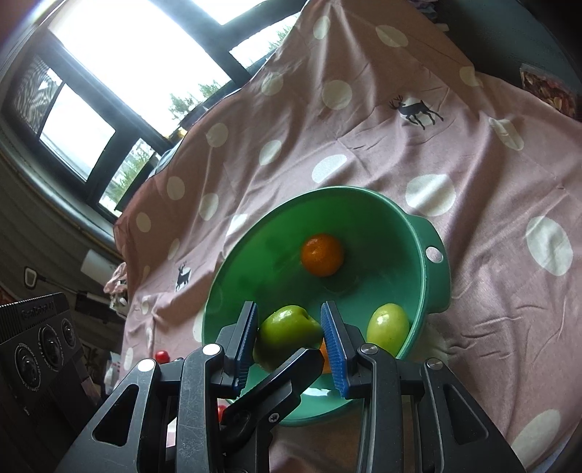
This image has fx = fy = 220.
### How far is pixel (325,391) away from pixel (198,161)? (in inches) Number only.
23.4

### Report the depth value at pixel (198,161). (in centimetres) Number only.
54.3

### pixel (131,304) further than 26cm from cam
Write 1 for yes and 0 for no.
1

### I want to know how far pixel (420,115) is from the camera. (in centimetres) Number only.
28.2

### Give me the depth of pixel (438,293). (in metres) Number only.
0.103

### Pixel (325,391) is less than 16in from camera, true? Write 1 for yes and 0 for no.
1

